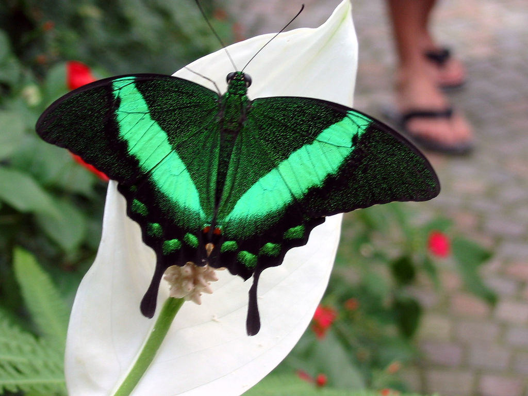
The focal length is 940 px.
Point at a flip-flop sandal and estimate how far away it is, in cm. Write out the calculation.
Position in the image: (423, 137)
Endpoints: (381, 109), (469, 151)
Span in the image = sqrt((469 - 381)^2 + (151 - 109)^2) = 98 px
Physical span ≈ 20.0 cm
Depth = focal length * physical span / span in the image = 940 * 20.0 / 98 = 191.8 cm
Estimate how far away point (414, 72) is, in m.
1.933
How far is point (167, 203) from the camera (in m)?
0.655
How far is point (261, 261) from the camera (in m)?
0.648
